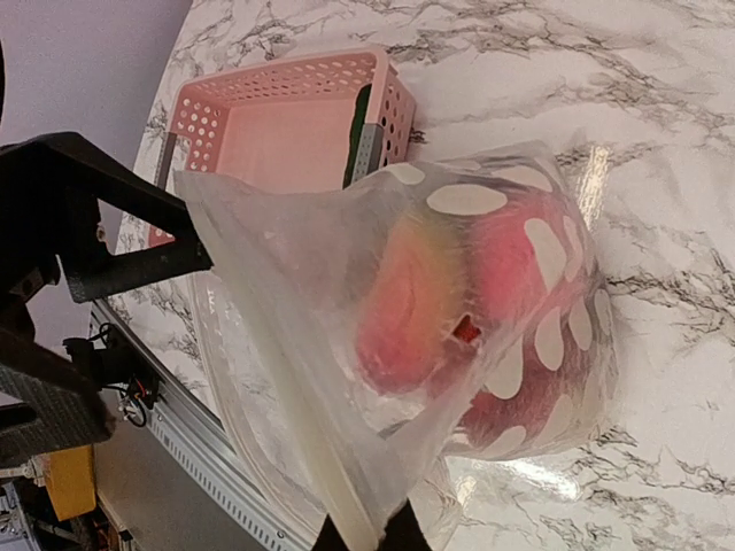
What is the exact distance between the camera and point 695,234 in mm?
215

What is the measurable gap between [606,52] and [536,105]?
3.21 inches

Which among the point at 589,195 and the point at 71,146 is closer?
the point at 71,146

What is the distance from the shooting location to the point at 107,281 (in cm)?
12.6

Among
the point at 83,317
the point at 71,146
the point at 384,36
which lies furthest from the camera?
the point at 83,317

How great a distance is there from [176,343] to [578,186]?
530 millimetres

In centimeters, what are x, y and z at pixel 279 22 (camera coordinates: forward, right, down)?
(44.3, -10.3, -32.8)

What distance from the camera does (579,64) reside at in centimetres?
26.0

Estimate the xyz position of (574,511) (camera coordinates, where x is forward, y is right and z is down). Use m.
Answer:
(0.249, 0.177, 0.195)

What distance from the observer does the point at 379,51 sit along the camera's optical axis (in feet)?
0.868

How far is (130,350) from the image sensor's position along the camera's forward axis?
0.590m

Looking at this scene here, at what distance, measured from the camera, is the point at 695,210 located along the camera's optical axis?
0.215m

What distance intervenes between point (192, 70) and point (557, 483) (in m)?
0.715

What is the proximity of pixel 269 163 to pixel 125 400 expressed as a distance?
503 mm

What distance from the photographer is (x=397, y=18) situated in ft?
1.152

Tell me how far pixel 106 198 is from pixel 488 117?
29.2cm

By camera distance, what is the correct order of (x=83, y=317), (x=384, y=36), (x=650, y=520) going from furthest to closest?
(x=83, y=317) > (x=384, y=36) > (x=650, y=520)

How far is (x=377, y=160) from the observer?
0.912 feet

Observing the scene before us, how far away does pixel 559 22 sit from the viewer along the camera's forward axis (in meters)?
0.266

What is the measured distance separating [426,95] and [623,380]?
0.955ft

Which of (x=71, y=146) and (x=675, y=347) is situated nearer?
(x=71, y=146)

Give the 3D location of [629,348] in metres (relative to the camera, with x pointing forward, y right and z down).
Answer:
(0.241, 0.200, 0.056)

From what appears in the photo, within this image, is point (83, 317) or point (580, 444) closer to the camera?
point (580, 444)
